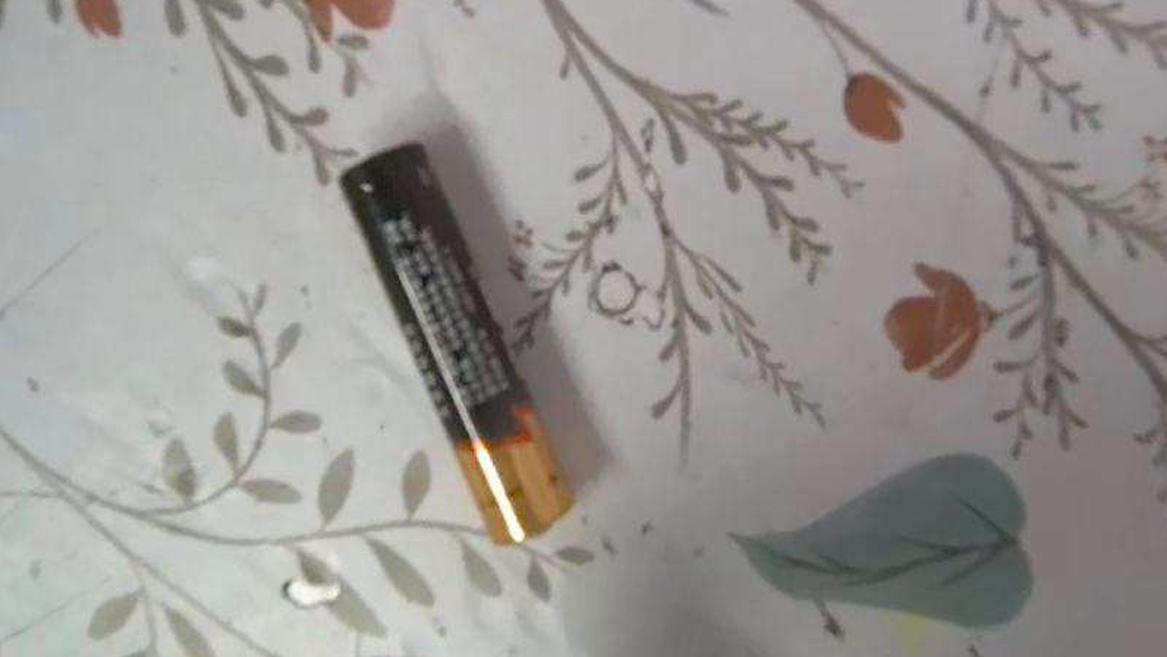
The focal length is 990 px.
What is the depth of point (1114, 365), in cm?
11.4
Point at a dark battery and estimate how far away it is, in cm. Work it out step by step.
Position in the image: (395, 194)
Endpoints: (377, 154), (537, 531)
Span in pixels = sqrt((537 - 377)**2 + (531 - 154)**2) = 410 px
Actual span ~ 4.3 cm
Depth = focal length * actual span / span in pixels = 990 * 4.3 / 410 = 10.4 cm
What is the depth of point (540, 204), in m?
0.116
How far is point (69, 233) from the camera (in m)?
0.118
